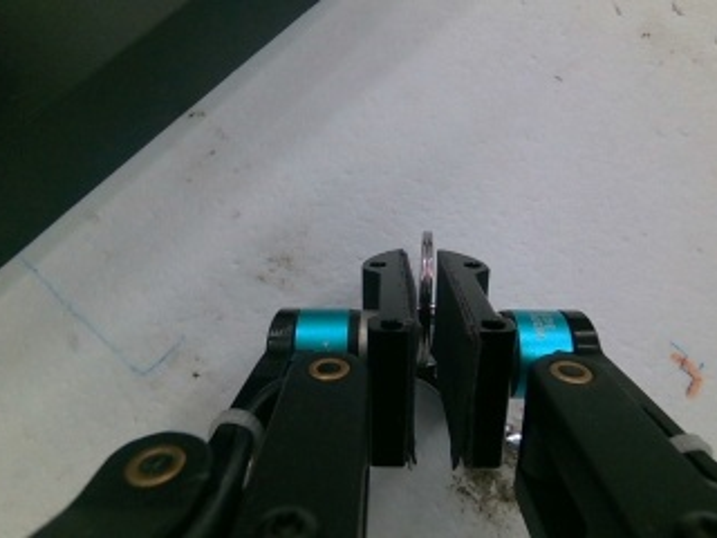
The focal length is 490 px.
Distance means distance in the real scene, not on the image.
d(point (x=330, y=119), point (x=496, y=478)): 11 centimetres.
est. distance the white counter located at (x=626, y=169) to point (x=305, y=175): 9 centimetres.
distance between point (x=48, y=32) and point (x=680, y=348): 20 centimetres.
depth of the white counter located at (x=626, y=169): 14 centimetres.
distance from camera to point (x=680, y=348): 12 centimetres.
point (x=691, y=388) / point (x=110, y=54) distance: 16 centimetres.
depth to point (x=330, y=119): 14 centimetres.
